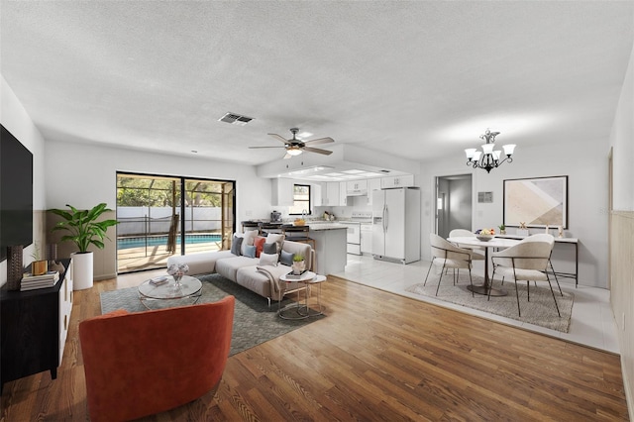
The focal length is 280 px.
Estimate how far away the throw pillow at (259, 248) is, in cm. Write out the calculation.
Endpoints: (260, 236), (257, 257)
True size ~ 39.7 cm
Size in pixels = sqrt((260 - 257)**2 + (257 - 236)**2) = 21 px
Distance from the camera = focal length * true size / size in pixels = 280 * 39.7 / 21 = 529.3 cm
